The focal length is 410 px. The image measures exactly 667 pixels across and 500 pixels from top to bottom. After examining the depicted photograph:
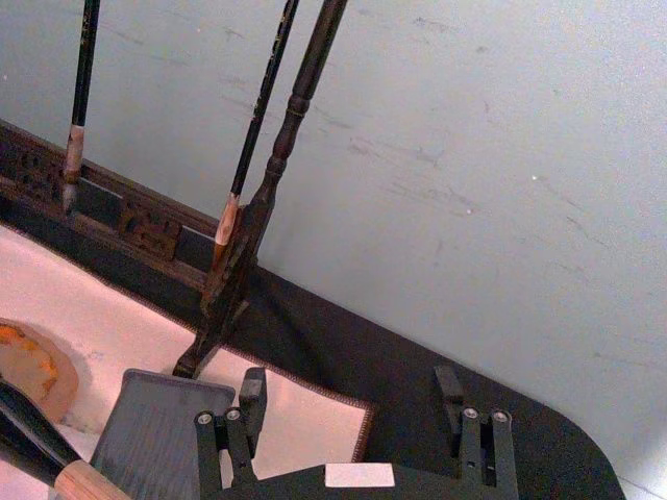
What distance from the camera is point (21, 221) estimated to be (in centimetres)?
38.0

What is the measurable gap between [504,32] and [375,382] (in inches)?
12.49

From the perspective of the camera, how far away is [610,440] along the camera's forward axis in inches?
16.98

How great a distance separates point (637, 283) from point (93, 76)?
0.59 metres

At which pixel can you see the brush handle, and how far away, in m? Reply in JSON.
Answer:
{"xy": [89, 484], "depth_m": 0.162}

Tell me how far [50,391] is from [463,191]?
1.160 ft

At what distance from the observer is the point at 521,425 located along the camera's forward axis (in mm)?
386

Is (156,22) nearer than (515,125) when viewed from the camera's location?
No

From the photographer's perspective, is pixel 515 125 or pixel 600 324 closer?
pixel 515 125

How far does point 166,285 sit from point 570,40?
0.40 metres

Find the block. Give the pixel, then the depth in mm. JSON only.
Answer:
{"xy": [157, 427], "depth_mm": 207}

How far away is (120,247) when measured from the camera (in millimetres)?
312

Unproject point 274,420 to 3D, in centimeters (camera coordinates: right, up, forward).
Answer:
(-4.0, -12.0, 28.8)

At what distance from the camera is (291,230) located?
44.8cm

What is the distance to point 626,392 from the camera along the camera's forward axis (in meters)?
0.41

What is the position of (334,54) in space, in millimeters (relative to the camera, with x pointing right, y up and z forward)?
(3, 181, 378)

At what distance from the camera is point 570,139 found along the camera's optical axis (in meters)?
0.35

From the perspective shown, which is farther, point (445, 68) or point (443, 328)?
point (443, 328)

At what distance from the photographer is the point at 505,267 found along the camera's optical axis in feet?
1.31
